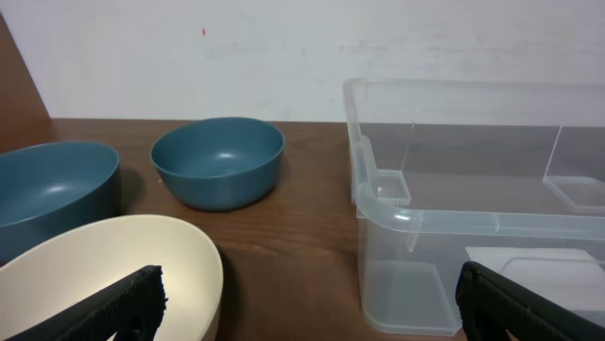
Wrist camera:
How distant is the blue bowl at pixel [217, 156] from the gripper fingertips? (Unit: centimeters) 40.0 centimeters
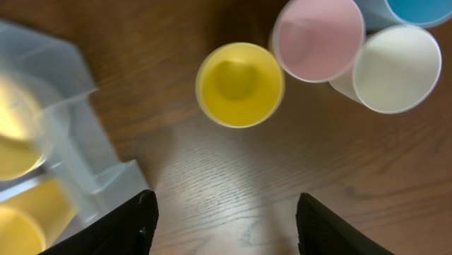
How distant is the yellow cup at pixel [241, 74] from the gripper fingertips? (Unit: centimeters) 21.2 centimeters
